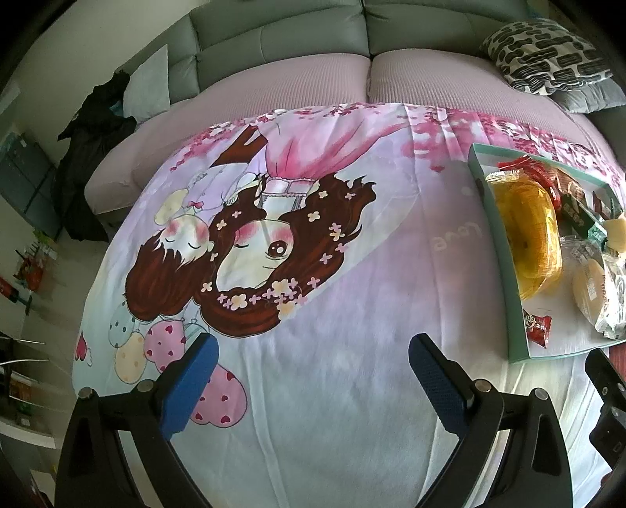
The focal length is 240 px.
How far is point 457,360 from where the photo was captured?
14.3 cm

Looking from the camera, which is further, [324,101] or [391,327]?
[324,101]

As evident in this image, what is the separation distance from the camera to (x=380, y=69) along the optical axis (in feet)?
1.553

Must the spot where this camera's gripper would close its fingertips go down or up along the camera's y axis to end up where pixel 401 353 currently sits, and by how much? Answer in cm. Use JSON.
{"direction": "down", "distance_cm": 2.6}

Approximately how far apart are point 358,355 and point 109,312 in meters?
0.319

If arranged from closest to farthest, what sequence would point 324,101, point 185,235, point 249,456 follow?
point 249,456 < point 185,235 < point 324,101

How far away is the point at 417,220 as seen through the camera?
0.203 metres

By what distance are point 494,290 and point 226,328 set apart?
23.3 centimetres

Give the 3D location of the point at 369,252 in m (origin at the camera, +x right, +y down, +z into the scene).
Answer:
(0.049, -0.014, 0.202)

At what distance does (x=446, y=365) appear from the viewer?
79mm

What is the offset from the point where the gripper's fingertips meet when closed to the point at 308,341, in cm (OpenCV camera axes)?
(-0.3, 2.1, 4.9)

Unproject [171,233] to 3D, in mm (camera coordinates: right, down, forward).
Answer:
(-183, -46, 273)

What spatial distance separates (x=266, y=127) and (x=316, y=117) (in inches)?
3.32

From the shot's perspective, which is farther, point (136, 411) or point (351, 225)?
point (351, 225)

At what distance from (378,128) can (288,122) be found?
14.6 centimetres

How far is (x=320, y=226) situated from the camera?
0.744ft

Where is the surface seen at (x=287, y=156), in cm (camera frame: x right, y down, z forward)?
(-3.2, -14.8, 28.9)

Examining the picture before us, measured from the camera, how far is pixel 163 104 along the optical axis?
2.569ft

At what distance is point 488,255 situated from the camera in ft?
0.558

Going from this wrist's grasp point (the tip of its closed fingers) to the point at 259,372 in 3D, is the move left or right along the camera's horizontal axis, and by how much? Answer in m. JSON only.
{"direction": "left", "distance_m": 0.041}

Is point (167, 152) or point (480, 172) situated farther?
point (167, 152)

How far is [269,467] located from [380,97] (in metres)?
0.583

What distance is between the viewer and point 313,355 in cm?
17.4

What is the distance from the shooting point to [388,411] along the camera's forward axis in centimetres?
14.1

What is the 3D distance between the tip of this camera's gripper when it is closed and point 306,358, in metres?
0.054

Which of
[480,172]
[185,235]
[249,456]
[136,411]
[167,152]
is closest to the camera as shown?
[136,411]

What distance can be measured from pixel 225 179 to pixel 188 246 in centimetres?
10.2
